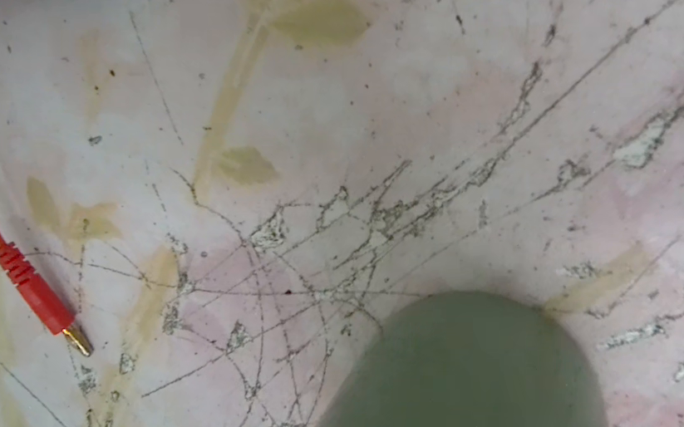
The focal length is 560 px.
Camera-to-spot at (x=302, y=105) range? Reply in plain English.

The camera is 6.6 inches from the spot at (x=302, y=105).

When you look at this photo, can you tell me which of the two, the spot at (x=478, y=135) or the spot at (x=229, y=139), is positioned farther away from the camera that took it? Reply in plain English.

The farther one is the spot at (x=229, y=139).

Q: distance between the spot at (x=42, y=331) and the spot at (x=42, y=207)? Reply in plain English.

Close to 1.8 inches.

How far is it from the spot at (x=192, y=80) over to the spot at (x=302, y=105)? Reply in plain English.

About 1.4 inches apart.

